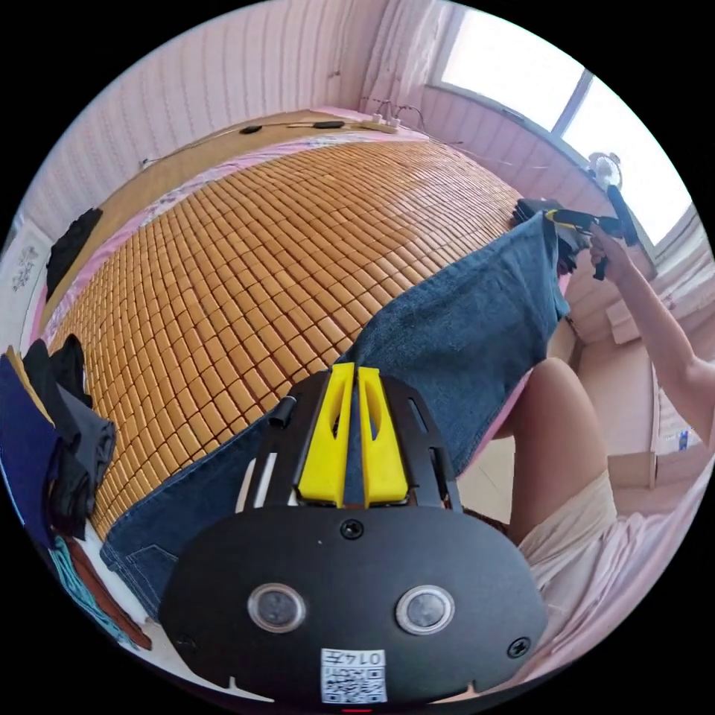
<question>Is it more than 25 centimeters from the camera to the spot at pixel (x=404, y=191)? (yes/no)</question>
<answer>yes</answer>
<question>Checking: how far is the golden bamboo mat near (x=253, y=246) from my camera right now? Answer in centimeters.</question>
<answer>Depth: 34.8 centimeters.</answer>
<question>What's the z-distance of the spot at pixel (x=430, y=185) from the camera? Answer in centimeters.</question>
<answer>Roughly 51.3 centimeters from the viewpoint.</answer>
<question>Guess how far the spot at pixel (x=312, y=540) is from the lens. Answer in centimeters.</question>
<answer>Somewhere near 4.3 centimeters.</answer>
